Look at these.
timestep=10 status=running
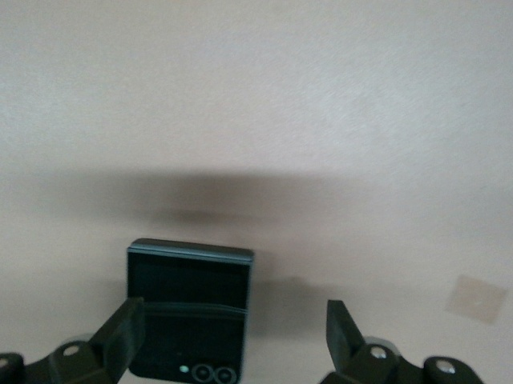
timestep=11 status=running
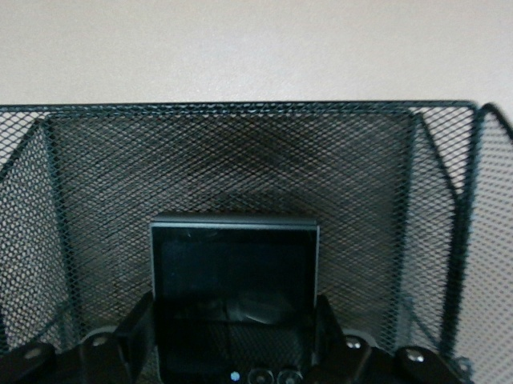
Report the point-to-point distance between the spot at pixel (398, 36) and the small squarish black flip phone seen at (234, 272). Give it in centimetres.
Approx. 18.2 cm.
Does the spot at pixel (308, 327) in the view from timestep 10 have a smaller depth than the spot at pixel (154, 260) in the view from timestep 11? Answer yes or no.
No.
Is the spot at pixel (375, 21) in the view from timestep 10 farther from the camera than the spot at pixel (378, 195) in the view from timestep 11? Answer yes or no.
No.
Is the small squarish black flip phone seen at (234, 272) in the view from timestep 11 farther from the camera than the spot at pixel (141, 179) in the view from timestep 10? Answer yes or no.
No.
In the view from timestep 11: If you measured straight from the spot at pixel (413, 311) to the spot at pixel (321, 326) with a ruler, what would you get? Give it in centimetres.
Approx. 12.0 cm.
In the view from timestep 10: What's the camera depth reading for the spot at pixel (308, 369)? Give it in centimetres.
Approx. 19.5 cm.
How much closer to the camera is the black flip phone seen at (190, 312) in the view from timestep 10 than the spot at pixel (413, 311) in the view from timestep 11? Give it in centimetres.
3.9 cm.
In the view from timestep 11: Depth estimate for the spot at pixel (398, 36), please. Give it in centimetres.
Approx. 20.0 cm.
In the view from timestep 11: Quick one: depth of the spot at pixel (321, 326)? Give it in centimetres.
Approx. 12.9 cm.
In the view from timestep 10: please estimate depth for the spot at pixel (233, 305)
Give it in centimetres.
Approx. 17.2 cm.
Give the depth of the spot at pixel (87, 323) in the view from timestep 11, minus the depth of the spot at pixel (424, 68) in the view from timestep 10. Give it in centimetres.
6.2 cm.
